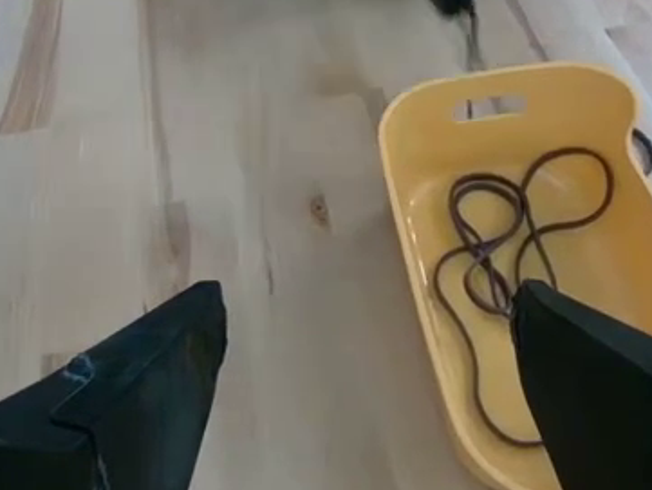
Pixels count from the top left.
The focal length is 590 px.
the yellow basket at x=542, y=254 axial distance ahead of gripper - 5.1 in
the yellow basket at x=542, y=254 horizontal side vs hand - right
